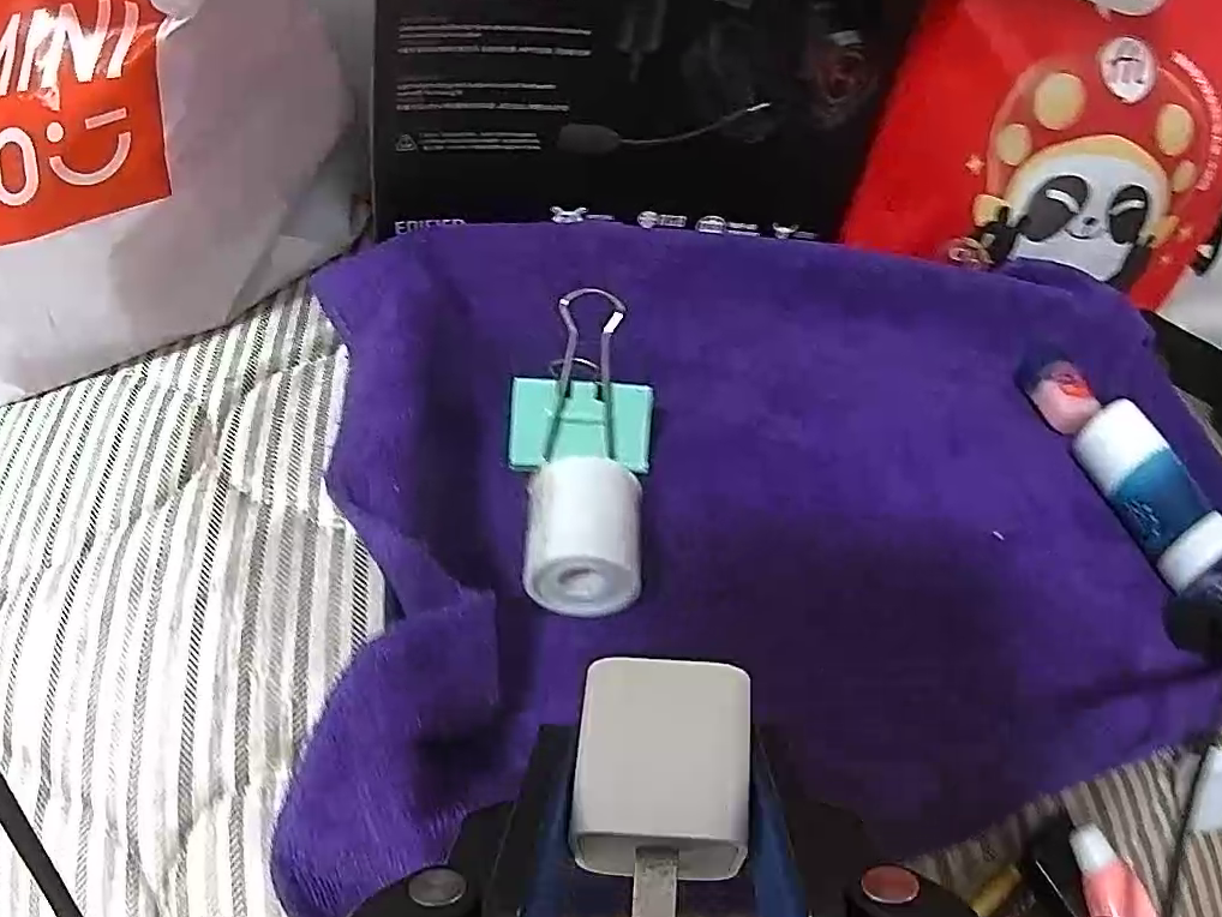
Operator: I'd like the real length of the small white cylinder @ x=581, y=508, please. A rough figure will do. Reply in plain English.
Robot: The true length of the small white cylinder @ x=581, y=508, not its pixel size, is 41 mm.
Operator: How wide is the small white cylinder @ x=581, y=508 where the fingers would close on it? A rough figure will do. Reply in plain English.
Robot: The small white cylinder @ x=581, y=508 measures 28 mm across.
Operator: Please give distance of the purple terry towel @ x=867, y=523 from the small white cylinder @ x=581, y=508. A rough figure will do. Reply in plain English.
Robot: Measured in 3D, the distance from the purple terry towel @ x=867, y=523 to the small white cylinder @ x=581, y=508 is 101 mm.
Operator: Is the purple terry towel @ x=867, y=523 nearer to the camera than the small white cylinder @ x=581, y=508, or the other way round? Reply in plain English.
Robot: Between the small white cylinder @ x=581, y=508 and the purple terry towel @ x=867, y=523, the one that comes first in depth is the small white cylinder.
